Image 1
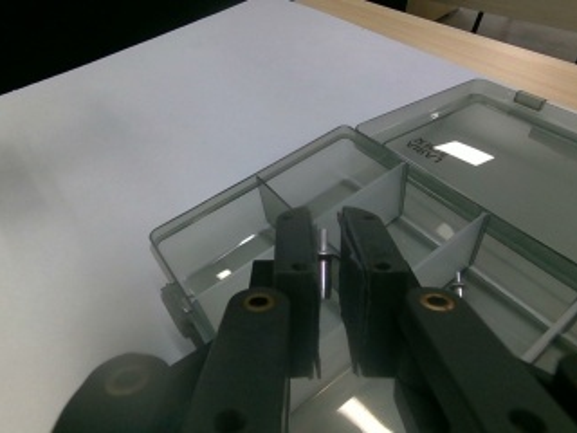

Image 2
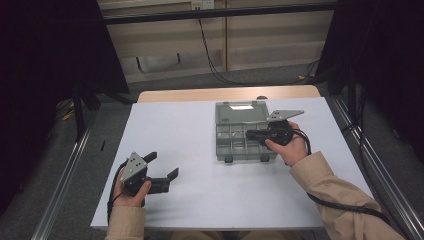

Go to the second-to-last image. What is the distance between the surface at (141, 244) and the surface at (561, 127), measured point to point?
approximately 11.3 inches

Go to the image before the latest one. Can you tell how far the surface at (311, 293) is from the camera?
approximately 3.0 inches

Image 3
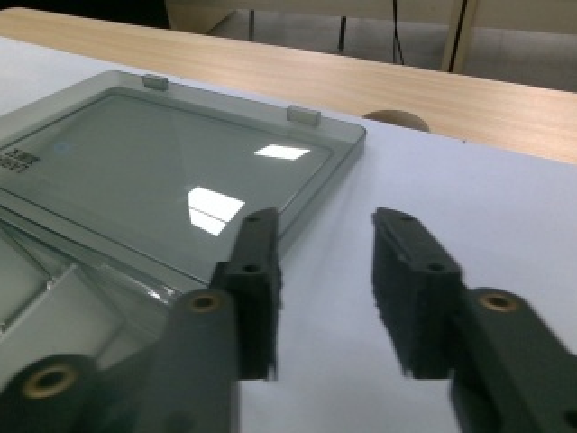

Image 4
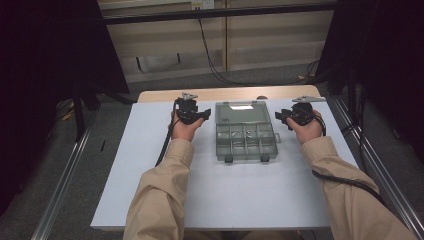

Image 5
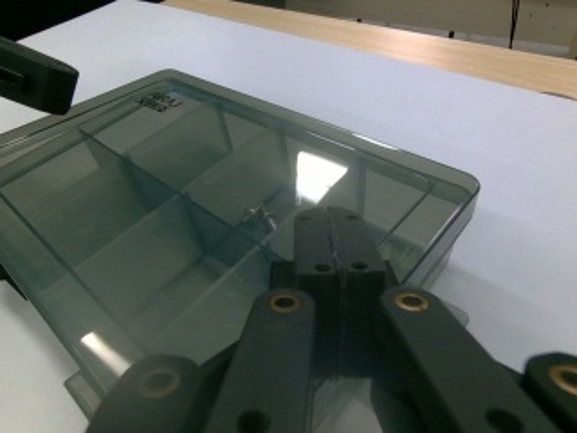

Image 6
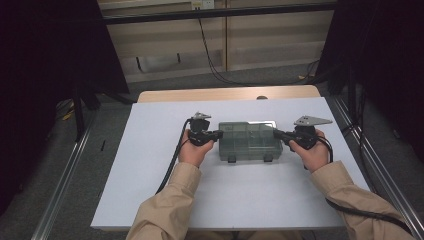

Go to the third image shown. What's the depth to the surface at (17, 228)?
approximately 5.8 inches

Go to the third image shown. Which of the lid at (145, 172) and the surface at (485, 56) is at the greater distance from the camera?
the surface at (485, 56)

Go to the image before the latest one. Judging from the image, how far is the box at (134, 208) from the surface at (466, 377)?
approximately 7.5 inches

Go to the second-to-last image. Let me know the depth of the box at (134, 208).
approximately 8.1 inches

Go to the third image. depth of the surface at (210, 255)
approximately 6.9 inches

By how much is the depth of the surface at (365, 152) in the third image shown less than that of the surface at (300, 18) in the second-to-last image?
9.8 inches

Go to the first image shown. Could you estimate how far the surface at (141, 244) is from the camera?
approximately 9.7 inches

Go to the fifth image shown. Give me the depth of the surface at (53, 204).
approximately 7.5 inches

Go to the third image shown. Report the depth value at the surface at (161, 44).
approximately 15.1 inches

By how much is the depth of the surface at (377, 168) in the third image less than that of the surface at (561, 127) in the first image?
2.2 inches

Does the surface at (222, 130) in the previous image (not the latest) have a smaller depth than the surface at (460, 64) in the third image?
yes

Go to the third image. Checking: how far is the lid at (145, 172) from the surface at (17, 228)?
approximately 3.2 inches

